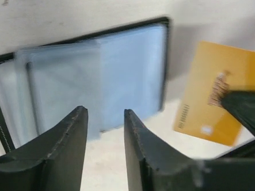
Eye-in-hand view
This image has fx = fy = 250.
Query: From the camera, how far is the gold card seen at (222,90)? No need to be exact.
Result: 8in.
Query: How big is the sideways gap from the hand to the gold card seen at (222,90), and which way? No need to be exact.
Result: Right 4in.
